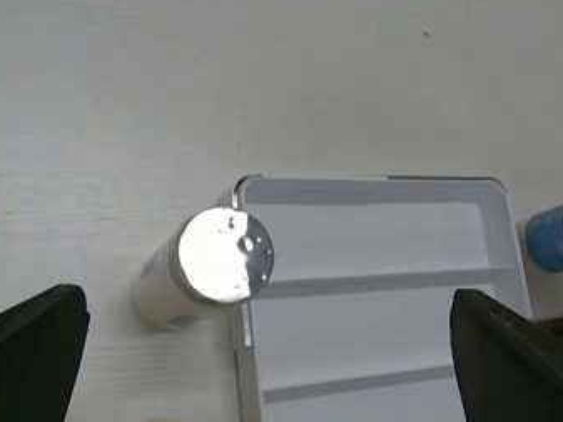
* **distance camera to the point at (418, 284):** 58.8 cm
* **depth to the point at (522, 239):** 65.2 cm
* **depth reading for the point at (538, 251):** 60.7 cm
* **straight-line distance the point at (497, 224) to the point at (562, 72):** 23.8 cm
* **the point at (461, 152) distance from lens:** 65.7 cm
